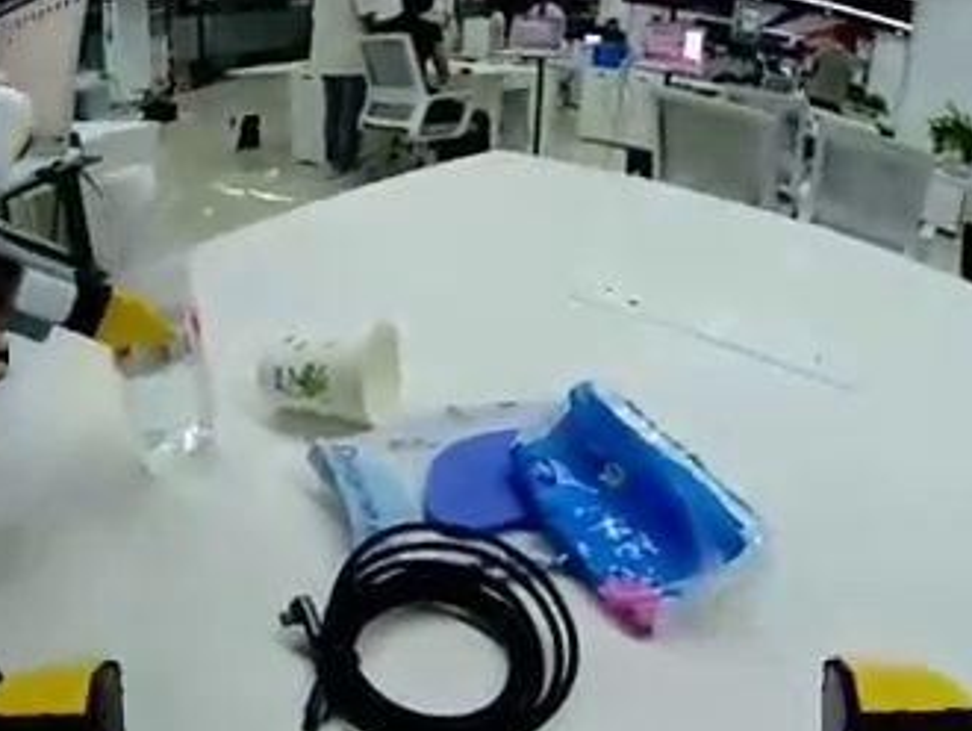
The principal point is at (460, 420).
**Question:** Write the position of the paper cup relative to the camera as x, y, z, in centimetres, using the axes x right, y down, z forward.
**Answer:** (-7.4, -1.3, 38.5)

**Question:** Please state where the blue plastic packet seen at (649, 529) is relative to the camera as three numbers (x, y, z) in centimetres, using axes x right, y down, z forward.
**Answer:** (9.6, 6.7, 31.6)

